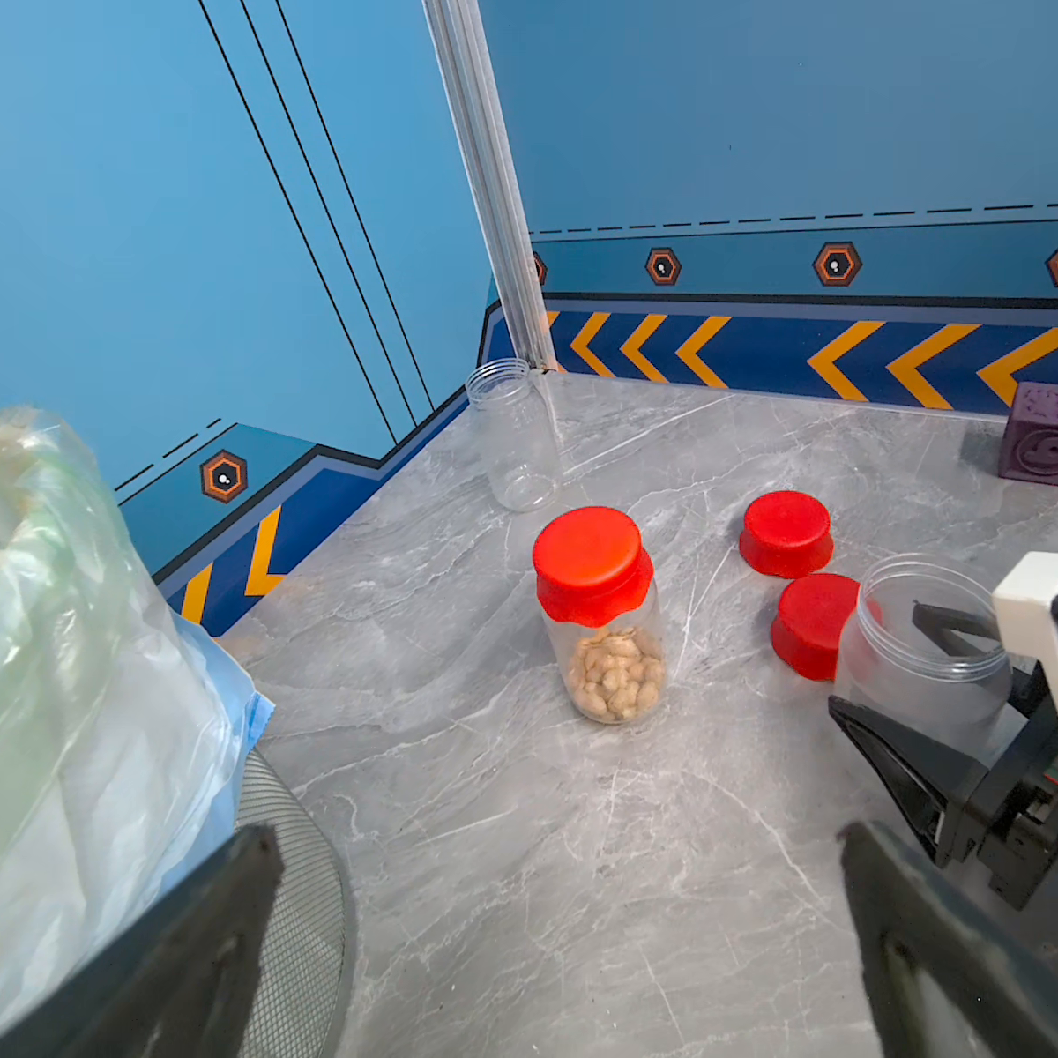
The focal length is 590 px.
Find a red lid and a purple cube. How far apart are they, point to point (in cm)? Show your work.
Red lid: at (592, 556), depth: about 33.9 cm
Purple cube: at (1055, 424), depth: about 45.4 cm
Offset in the image plane: about 37.2 cm
Depth offset = 45.4 - 33.9 = 11.5 cm
Distance = sqrt(offset in the image plane^2 + depth offset^2) = sqrt(37.2^2 + 11.5^2) = 38.9 cm
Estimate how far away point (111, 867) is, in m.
0.18
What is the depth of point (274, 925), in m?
0.28
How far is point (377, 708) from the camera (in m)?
0.46
